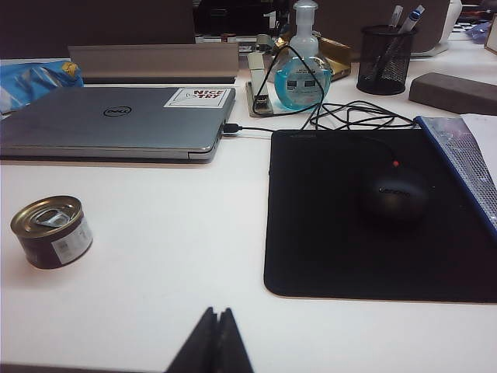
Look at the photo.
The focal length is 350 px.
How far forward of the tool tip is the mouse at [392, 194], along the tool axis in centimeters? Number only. 20.7
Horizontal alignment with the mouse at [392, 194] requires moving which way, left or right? right
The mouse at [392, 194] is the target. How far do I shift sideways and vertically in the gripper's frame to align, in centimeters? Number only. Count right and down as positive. 13.0, 9.2
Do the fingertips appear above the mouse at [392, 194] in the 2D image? no
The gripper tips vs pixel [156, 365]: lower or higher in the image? higher
